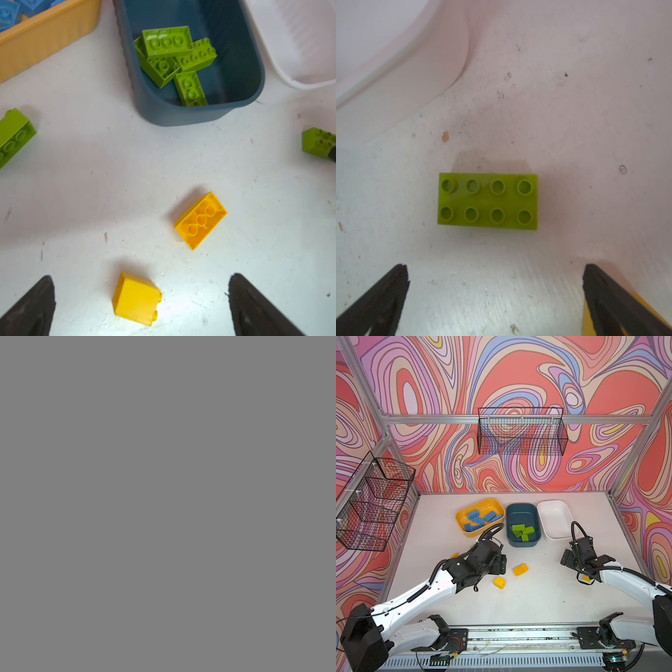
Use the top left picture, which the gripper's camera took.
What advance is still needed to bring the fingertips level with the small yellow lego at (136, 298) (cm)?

6.4 centimetres.

